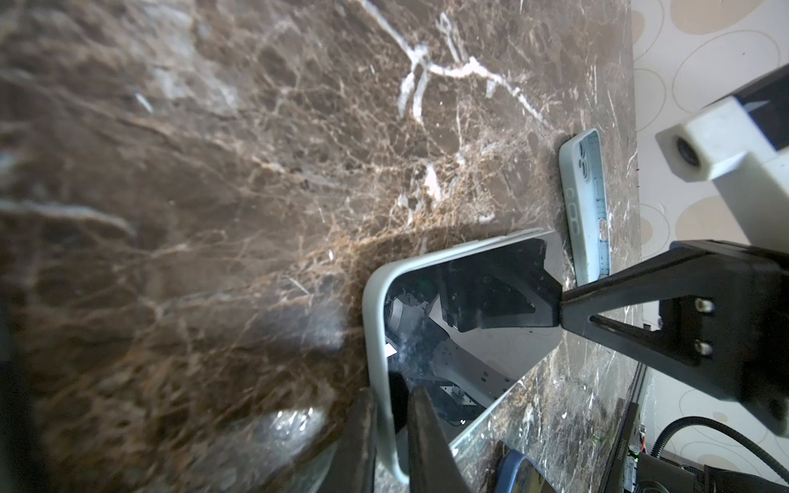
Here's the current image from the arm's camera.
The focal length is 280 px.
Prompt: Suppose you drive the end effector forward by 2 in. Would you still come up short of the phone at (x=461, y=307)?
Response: no

